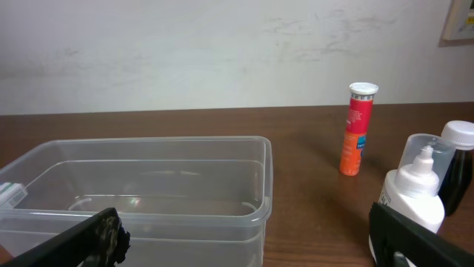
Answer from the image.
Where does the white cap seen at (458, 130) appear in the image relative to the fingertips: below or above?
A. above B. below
A

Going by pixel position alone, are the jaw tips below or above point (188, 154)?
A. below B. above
A

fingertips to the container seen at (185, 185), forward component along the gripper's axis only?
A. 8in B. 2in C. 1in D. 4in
A

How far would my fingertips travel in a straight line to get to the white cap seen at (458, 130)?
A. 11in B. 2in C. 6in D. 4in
A

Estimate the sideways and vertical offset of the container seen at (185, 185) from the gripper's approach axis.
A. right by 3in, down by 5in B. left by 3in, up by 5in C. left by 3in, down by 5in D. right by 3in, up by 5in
C

